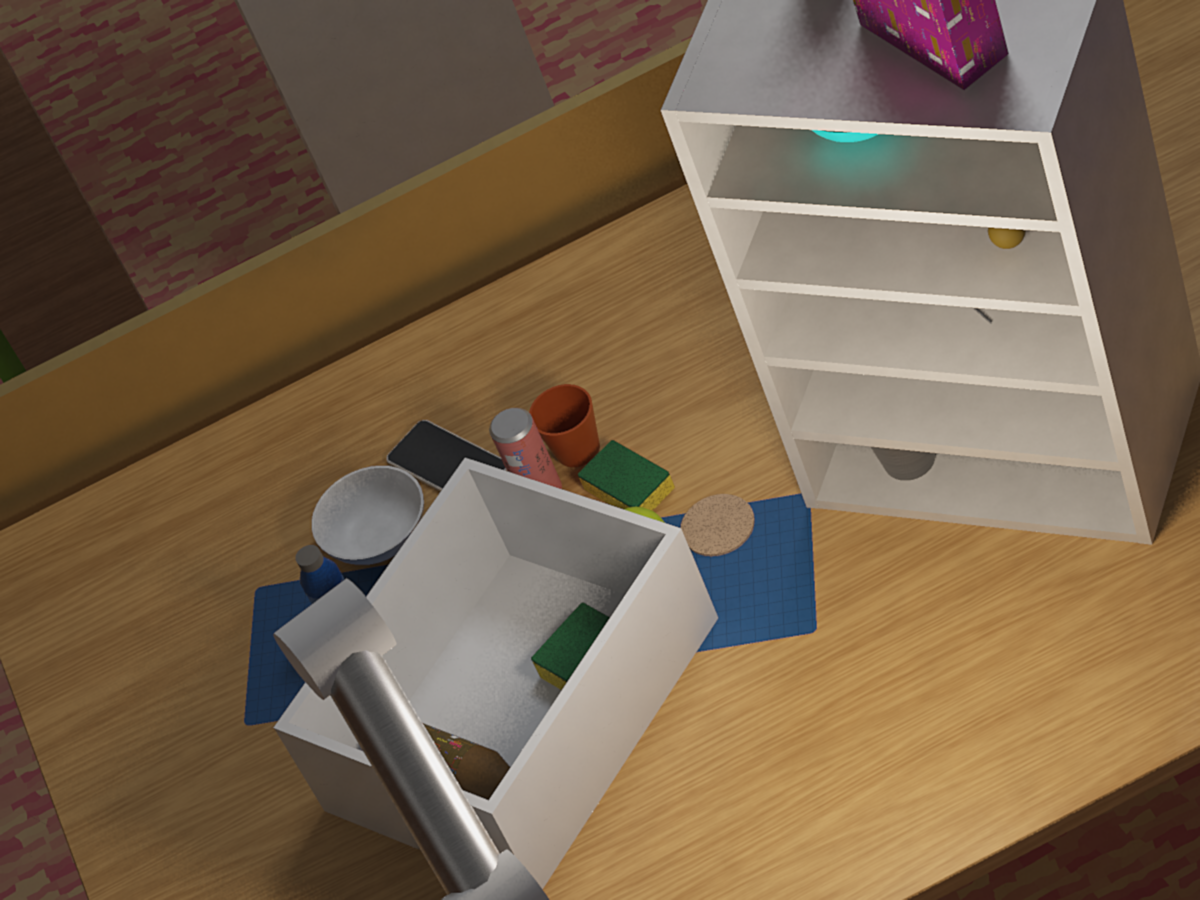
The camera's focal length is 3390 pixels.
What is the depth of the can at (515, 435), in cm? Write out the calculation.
Real size: about 9.4 cm
Edge pixels: (504, 410), (535, 480)
Size in pixels = sqrt((535 - 504)^2 + (480 - 410)^2) = 77 px
Depth = focal length * real size / size in pixels = 3390 * 9.4 / 77 = 413.8 cm
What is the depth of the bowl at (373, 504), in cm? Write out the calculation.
Real size: about 13.3 cm
Edge pixels: (336, 558), (398, 469)
Size in pixels = sqrt((398 - 336)^2 + (558 - 469)^2) = 108 px
Depth = focal length * real size / size in pixels = 3390 * 13.3 / 108 = 417.5 cm
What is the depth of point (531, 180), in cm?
426.7
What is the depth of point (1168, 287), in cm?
373.5
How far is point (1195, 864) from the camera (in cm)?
451.3
